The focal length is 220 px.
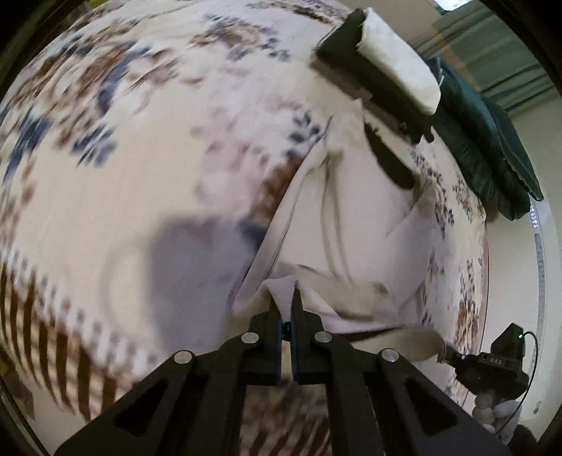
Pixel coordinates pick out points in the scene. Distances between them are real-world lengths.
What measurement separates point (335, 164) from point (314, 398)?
302 millimetres

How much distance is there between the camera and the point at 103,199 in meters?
0.15

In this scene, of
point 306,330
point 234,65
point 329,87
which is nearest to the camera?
point 306,330

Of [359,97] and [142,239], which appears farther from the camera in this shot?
[359,97]

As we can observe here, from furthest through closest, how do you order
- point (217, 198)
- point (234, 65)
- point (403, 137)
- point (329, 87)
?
point (403, 137), point (329, 87), point (234, 65), point (217, 198)

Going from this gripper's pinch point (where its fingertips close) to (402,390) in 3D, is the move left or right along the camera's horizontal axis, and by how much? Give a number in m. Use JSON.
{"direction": "right", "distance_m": 0.036}

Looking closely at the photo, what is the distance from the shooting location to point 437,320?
0.34 metres

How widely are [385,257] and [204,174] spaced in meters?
0.26

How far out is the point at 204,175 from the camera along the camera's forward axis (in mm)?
199

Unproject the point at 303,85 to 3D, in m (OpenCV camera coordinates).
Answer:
(0.035, -0.257, 0.298)

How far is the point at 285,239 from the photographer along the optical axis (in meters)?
0.23

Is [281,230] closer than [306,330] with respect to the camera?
No

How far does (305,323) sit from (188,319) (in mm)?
130

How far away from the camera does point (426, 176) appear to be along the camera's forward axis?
430mm

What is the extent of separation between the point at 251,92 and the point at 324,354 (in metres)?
0.30

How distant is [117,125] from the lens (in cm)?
16.2

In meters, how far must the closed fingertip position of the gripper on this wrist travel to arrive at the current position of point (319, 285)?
0.11

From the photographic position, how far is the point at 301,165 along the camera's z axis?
0.827 ft

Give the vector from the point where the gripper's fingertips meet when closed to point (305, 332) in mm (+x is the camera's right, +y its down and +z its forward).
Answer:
(9, 4, -50)

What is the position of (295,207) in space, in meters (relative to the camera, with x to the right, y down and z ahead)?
(0.015, -0.034, 0.241)

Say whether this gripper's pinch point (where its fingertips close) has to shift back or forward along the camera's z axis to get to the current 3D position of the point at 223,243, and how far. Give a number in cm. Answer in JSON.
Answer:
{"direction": "forward", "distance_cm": 6.6}

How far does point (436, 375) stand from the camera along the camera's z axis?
12.84 inches

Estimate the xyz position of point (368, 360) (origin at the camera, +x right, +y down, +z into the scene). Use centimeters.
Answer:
(3.2, 4.5, 6.5)

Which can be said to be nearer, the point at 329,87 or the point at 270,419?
the point at 270,419

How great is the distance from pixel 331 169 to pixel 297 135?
0.07 meters

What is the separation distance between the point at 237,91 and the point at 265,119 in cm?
5.9

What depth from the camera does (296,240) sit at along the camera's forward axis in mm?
234
